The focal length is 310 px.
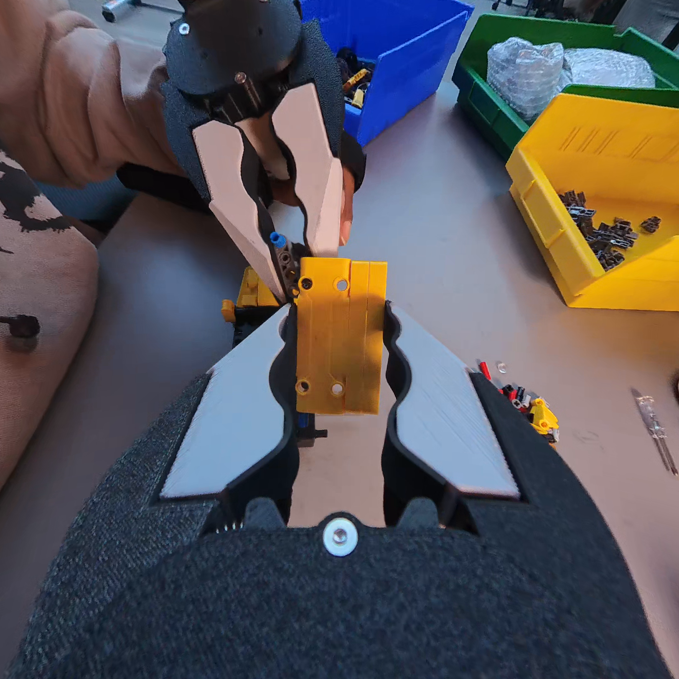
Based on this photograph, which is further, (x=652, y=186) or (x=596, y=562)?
(x=652, y=186)

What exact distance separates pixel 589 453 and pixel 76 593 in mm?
298

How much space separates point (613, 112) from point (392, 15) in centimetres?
37.6

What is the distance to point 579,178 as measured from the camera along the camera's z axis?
385 millimetres

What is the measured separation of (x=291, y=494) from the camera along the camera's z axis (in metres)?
0.19

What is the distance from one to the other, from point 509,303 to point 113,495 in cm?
32.4

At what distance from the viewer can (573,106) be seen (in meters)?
0.32

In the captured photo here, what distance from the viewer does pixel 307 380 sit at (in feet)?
0.47

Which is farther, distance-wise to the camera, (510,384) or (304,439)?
(510,384)

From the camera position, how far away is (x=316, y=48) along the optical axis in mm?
152

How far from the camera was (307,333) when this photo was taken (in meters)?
0.14

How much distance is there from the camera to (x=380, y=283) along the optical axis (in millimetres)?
141

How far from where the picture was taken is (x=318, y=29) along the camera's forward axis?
0.501 ft

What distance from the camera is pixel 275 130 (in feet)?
0.51

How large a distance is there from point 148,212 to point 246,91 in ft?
0.66

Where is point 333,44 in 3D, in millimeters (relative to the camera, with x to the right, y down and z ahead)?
(-10, -490, 511)

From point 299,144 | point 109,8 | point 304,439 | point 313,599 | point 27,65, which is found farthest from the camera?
point 109,8

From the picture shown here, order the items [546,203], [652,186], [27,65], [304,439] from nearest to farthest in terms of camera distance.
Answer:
[304,439] < [27,65] < [546,203] < [652,186]

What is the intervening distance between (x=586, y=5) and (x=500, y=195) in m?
4.67

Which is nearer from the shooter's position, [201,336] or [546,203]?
[201,336]

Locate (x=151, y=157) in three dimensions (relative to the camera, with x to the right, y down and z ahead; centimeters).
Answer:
(-17.2, -16.5, 28.3)

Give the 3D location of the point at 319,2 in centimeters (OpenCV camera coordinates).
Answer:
(-3.0, -49.7, 45.3)

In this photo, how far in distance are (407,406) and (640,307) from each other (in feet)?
1.20
